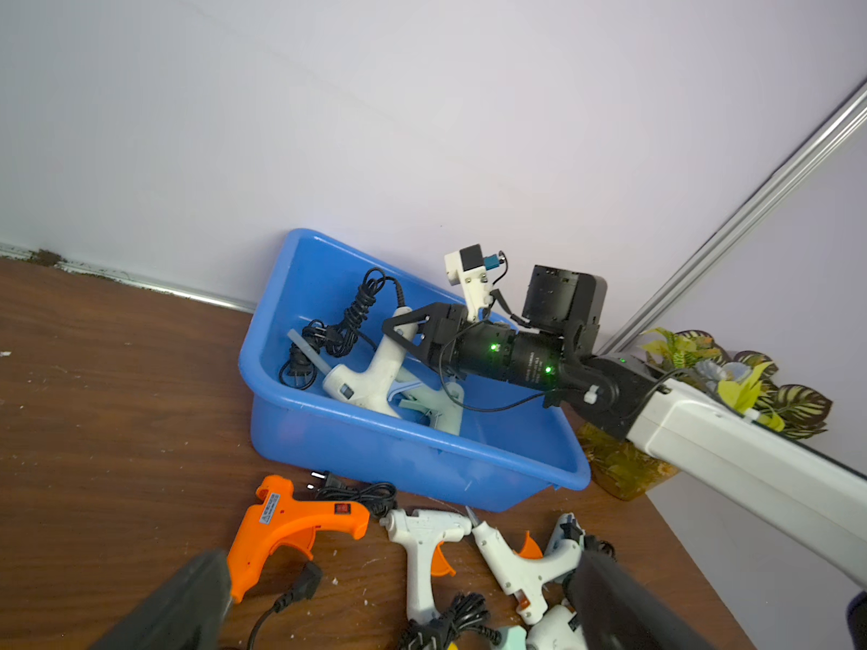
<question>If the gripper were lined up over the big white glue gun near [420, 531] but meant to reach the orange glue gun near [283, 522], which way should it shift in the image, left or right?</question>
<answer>left</answer>
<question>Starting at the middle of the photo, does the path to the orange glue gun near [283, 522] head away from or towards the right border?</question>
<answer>away from</answer>
